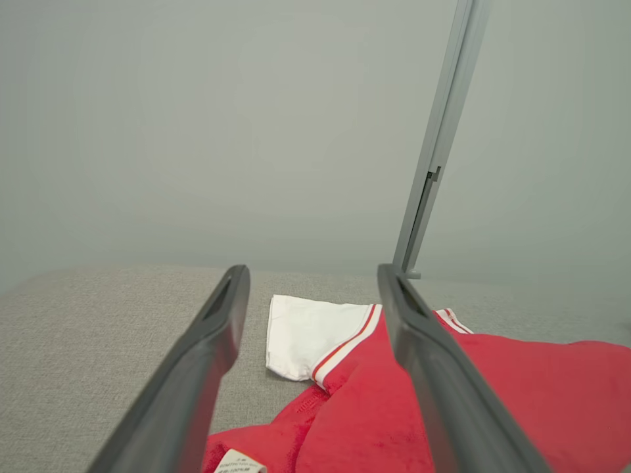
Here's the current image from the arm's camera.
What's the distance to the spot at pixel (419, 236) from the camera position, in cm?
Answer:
78.5 centimetres
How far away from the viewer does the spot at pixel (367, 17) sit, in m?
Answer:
0.587 metres
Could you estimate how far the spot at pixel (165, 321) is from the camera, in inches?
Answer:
13.0 inches
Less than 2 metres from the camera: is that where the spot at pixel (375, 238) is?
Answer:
yep
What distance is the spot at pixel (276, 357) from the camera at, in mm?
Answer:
287 millimetres
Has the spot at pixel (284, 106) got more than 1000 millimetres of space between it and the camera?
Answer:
nope
